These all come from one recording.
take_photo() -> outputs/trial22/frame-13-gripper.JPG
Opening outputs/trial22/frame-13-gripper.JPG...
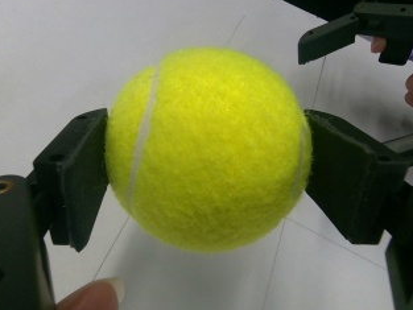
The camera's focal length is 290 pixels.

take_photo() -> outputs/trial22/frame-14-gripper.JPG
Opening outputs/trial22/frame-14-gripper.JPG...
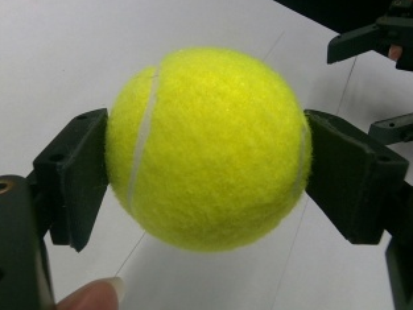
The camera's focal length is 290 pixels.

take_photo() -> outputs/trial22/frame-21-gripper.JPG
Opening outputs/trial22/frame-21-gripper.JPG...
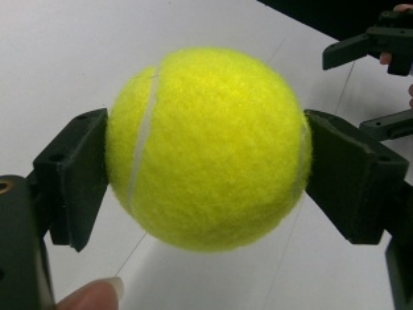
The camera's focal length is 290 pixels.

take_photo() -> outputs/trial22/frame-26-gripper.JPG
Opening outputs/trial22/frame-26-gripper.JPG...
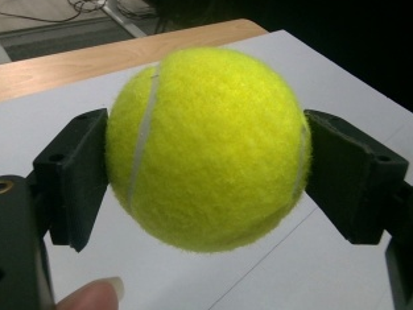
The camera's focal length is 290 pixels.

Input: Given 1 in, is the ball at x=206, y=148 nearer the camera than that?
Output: no
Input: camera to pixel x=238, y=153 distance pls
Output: Pixel x=238, y=153 sits about 2.9 in away.
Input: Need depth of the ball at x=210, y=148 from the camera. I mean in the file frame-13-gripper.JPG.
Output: 2.8 in, roughly.
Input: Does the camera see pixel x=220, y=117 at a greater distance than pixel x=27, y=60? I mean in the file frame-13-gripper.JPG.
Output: no
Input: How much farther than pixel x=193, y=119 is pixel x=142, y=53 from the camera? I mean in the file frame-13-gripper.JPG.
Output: by 6.4 in
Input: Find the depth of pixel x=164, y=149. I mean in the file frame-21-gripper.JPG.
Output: Around 2.9 in.
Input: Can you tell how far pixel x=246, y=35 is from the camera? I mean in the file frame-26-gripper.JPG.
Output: Looks like 24.7 in.
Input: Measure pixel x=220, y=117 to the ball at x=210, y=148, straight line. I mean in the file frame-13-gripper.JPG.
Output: 0.3 in or so.
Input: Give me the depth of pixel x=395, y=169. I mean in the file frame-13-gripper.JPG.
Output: It's about 2.8 in away.
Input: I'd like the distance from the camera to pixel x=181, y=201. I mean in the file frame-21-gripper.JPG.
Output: It's about 3.0 in away.
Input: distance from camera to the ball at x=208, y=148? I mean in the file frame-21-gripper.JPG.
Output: Somewhere near 2.8 in.
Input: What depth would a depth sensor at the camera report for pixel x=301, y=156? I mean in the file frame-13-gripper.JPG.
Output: Somewhere near 3.2 in.
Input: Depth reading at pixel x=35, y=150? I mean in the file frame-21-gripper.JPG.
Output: It's roughly 8.0 in from the lens.
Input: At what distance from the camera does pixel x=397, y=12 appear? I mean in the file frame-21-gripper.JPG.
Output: About 10.8 in.
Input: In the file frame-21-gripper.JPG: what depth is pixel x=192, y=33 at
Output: It's about 13.4 in away.
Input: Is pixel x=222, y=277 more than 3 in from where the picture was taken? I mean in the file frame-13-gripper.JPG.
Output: yes
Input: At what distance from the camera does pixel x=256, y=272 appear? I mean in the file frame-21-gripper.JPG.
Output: 8.0 in from the camera.
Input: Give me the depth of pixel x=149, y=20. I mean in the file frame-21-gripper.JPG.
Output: Approximately 13.1 in.
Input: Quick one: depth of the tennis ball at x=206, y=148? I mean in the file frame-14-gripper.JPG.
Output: Depth: 2.8 in.
